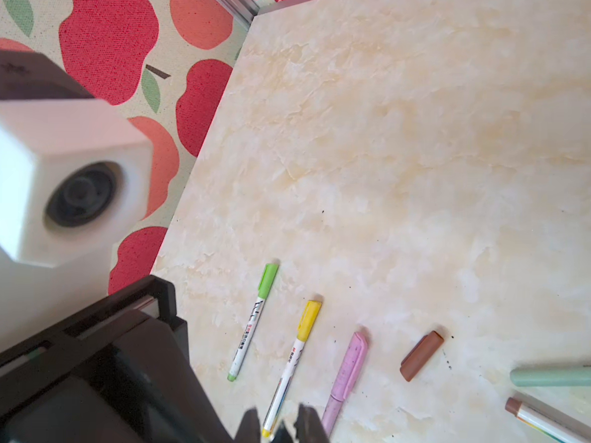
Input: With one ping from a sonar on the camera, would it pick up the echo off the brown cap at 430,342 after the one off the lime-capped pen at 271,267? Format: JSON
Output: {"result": "no"}
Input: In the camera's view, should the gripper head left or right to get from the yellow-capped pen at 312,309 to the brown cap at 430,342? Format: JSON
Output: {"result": "right"}
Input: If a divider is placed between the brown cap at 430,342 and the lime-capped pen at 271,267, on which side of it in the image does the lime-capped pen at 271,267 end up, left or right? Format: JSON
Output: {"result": "left"}
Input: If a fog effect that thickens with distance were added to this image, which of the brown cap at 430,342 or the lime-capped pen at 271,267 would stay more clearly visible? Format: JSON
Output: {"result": "the brown cap"}
